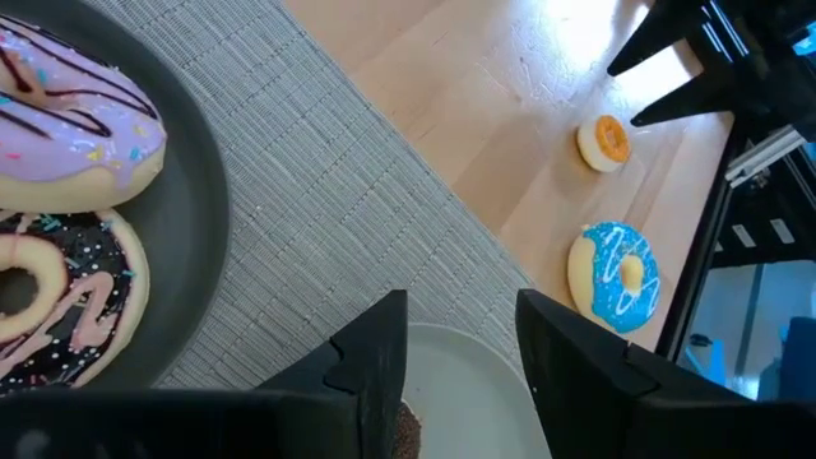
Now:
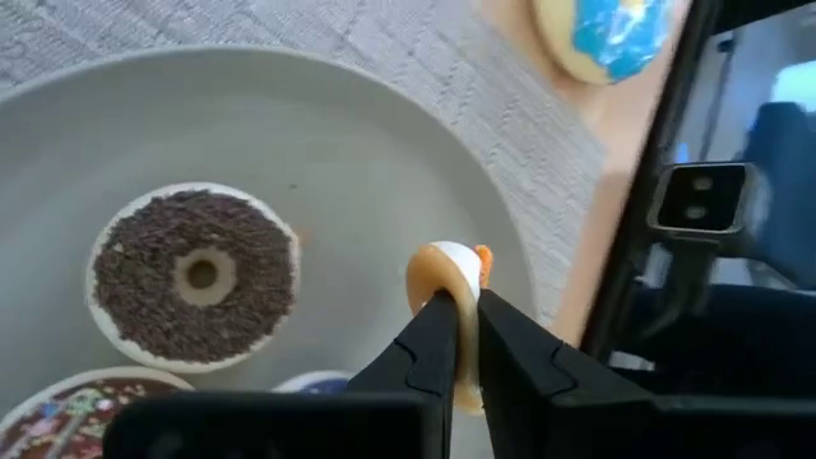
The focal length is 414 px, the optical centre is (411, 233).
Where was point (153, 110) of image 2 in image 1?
hidden
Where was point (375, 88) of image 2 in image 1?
[472, 342]
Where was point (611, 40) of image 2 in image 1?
[616, 311]
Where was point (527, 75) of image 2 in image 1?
hidden
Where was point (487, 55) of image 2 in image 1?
hidden
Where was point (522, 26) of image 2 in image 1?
[558, 291]
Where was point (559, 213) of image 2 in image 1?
hidden
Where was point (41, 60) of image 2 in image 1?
[320, 318]
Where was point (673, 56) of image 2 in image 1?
[671, 306]
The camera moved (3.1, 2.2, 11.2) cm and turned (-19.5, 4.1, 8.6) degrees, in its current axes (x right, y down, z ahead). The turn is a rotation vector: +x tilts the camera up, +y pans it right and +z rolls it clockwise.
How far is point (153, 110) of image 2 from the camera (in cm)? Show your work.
Match in image 1: hidden, so can't triangulate
Depth by eye: about 10.8 cm
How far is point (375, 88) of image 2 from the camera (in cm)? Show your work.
Match in image 1: (472, 342)
Lens distortion: small
Corrected for the turn = (472, 342) rotated by (19.5, -4.1, -8.6) degrees = (445, 191)
Shift in y = 191 - 88 = 103 px
Pixels from centre = 191 - 233 = -42 px
Depth = (focal length * move down - pixels from centre * move ahead) / shift = (414 * 2.2 - (-42) * 11.2) / 103 = (910.8 - (-470.4)) / 103 = 1381.2 / 103 = 13.4 cm
